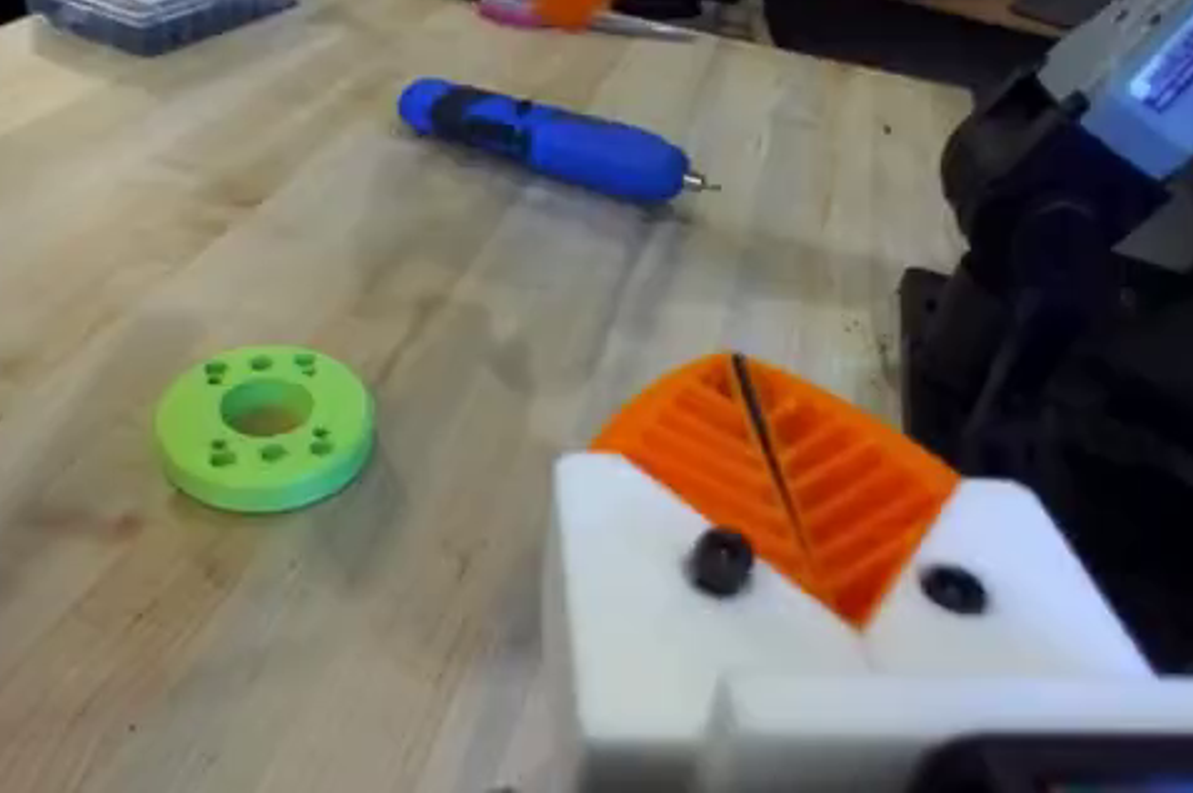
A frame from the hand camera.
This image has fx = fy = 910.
- Determine whether the fat bright blue screwdriver at (590, 153) is wider than 6 centimetres. (yes/no)
- no
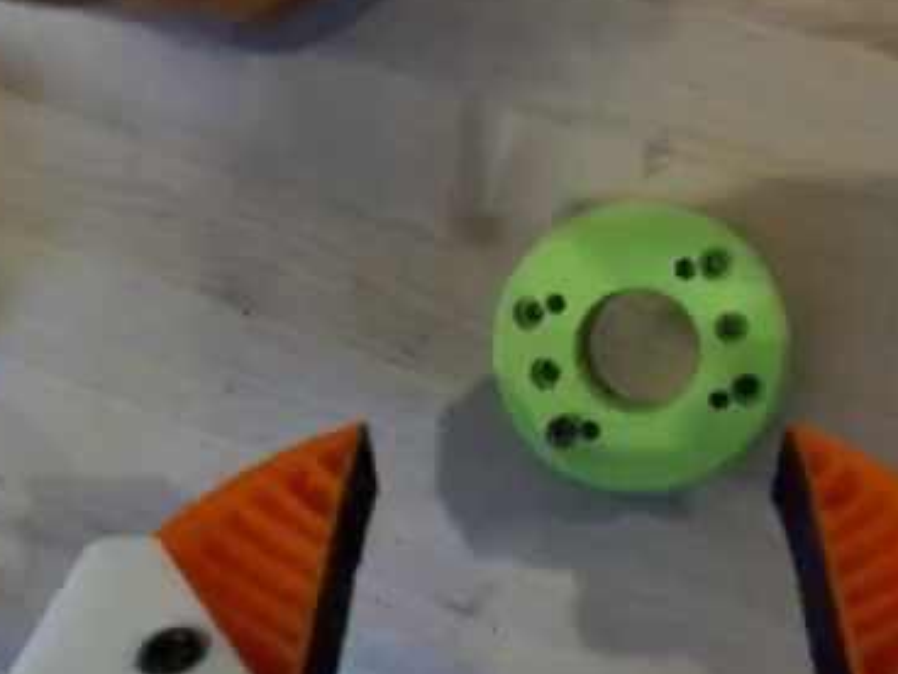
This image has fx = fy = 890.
- Determine whether the lime-green disc at (635, 247) is wider than 3.6 centimetres. (yes/no)
- yes
